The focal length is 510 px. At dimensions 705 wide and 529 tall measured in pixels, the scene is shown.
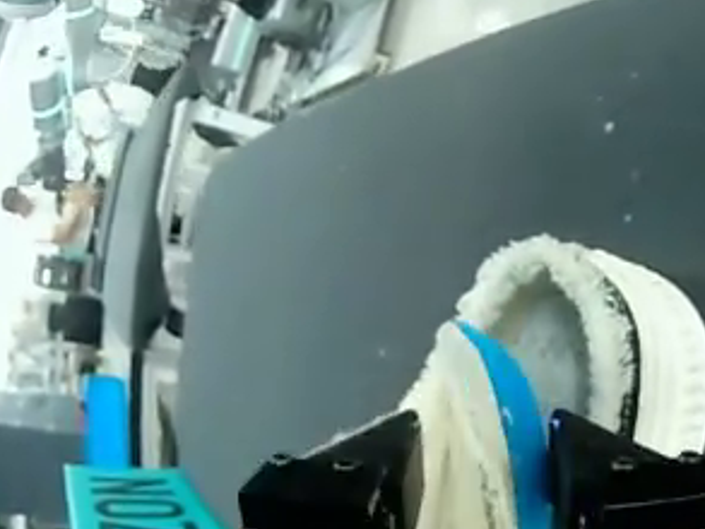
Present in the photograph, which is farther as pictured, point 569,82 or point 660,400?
point 569,82

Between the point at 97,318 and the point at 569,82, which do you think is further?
the point at 97,318

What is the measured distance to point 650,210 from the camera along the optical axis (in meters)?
0.15

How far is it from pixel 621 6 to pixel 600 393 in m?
0.16

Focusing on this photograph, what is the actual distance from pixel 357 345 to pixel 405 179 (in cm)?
9.6

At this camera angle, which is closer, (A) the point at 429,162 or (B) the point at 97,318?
(A) the point at 429,162

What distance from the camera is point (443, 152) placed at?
0.25 meters

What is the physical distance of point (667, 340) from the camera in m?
0.11

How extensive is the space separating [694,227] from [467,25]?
145.6 centimetres

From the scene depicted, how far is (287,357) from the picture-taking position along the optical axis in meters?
0.36

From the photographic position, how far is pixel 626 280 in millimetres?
124

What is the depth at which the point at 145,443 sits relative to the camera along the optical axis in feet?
4.02

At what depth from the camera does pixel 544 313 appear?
13.8 cm

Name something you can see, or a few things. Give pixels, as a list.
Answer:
- blue insole [504,441]

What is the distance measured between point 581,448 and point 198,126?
129.5 cm

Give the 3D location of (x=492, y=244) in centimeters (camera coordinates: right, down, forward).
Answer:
(5.9, -0.9, 21.1)

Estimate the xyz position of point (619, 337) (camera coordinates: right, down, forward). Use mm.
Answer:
(63, 19, 110)

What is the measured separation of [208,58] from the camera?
301.4cm
